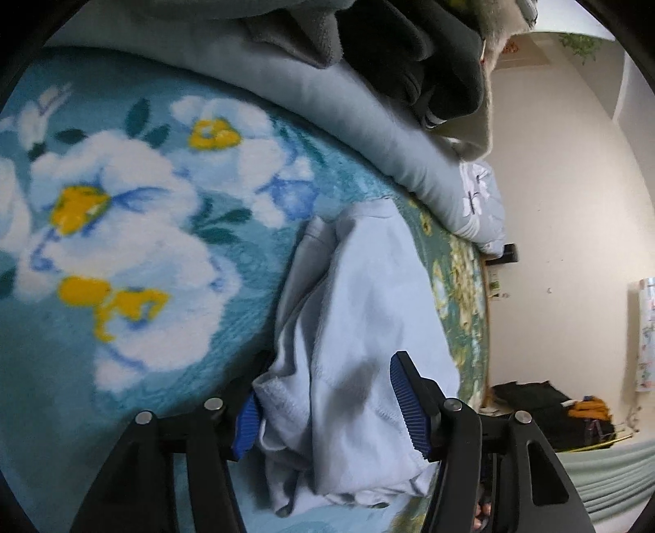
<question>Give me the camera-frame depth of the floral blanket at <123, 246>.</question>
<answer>~7.0 centimeters</answer>
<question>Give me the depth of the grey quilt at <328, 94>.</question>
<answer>~12.6 centimeters</answer>
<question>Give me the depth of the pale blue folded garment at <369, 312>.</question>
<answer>~13.2 centimeters</answer>
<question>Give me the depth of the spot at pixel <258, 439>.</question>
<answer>~9.0 centimeters</answer>
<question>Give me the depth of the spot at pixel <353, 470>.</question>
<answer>~9.1 centimeters</answer>
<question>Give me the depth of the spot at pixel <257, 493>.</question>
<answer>~9.6 centimeters</answer>
